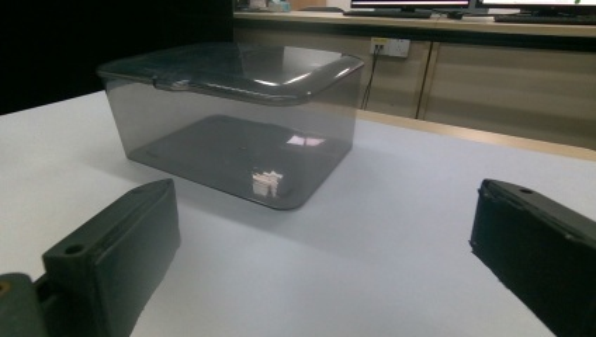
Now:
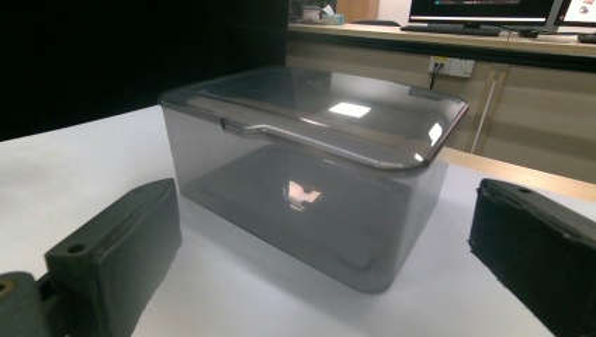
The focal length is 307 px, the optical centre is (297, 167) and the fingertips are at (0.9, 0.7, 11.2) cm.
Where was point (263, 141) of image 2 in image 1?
[190, 93]
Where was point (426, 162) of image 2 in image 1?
[312, 95]
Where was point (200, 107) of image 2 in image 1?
[134, 72]
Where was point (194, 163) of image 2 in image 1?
[139, 130]
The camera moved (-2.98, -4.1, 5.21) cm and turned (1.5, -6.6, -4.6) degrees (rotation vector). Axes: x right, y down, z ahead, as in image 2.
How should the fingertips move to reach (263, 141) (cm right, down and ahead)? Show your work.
Match in image 1: (190, 93)
Lens distortion: small
Without the rotation = (190, 93) rotated by (-1.5, 6.6, 4.6) degrees = (234, 97)
Shift in y = 97 - 141 = -44 px
Pixels from centre = 97 - 167 = -70 px
Depth = (focal length * move down - pixels from centre * move ahead) / shift = (307 * (-4.1) - (-70) * 5.21) / (-44) = (-1258.7 - (-364.7)) / (-44) = -894 / (-44) = 20.3 cm
Right of the camera = (x - centre x) * depth / focal length = (263 - 297) * 20.3 / 307 = -2.2 cm
Down from the camera = (y - centre y) * depth / focal length = (141 - 167) * 20.3 / 307 = -1.7 cm
From the fingertips = (right, down, depth) - fingertips = (-2.2, -1.7, 20.3) - (0.9, 0.7, 11.2) = (-3.1, -2.4, 9.1) cm
Would closing now pinch that exact spot? no
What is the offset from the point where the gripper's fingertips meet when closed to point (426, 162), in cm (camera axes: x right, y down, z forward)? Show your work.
Match in image 1: (312, 95)
Lens distortion: small
Without the rotation = (312, 95) rotated by (-1.5, 6.6, 4.6) degrees = (353, 105)
Shift in x = 353 - 426 = -73 px
Pixels from centre = 353 - 297 = 56 px
Depth = (focal length * move right - pixels from centre * move ahead) / shift = (307 * (-2.98) - 56 * 5.21) / (-73) = (-914.86 - 291.76) / (-73) = -1206.62 / (-73) = 16.5 cm
Right of the camera = (x - centre x) * depth / focal length = (426 - 297) * 16.5 / 307 = 6.9 cm
Down from the camera = (y - centre y) * depth / focal length = (162 - 167) * 16.5 / 307 = -0.3 cm
From the fingertips = (right, down, depth) - fingertips = (6.9, -0.3, 16.5) - (0.9, 0.7, 11.2) = (6.0, -1.0, 5.3) cm
Would closing now pinch that exact spot? no
